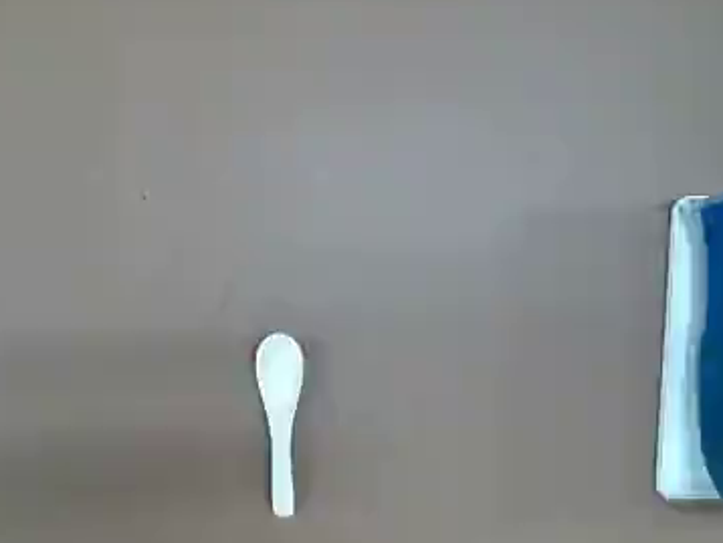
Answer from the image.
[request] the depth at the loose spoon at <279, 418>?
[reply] Close to 59.4 centimeters.
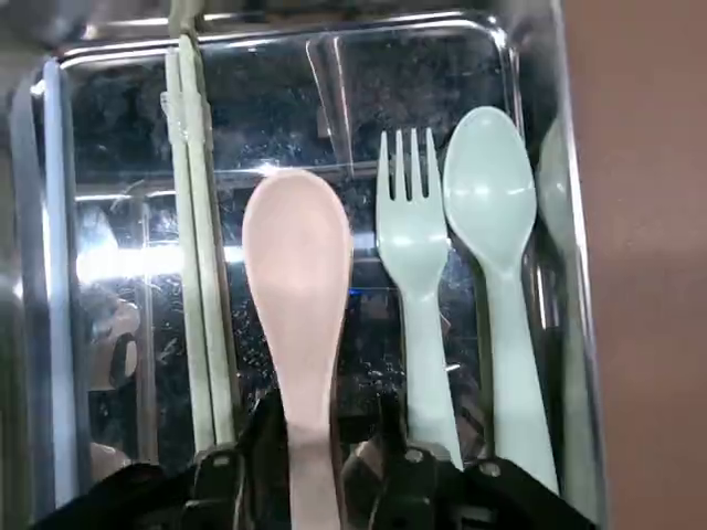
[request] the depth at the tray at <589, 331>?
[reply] Close to 14.1 centimeters.
